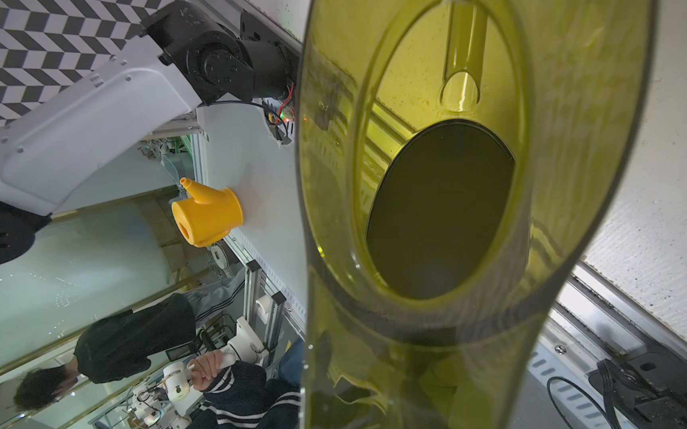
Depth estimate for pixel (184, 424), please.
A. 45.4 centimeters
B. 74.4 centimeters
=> B.
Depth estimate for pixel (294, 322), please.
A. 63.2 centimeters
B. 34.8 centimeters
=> A.
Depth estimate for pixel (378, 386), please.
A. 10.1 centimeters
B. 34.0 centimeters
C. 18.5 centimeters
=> A.
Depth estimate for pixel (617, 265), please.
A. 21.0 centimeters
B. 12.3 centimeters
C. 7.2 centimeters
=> A.
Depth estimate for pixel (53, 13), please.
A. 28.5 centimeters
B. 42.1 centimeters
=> B.
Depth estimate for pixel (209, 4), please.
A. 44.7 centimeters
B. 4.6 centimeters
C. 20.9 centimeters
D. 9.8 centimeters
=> A.
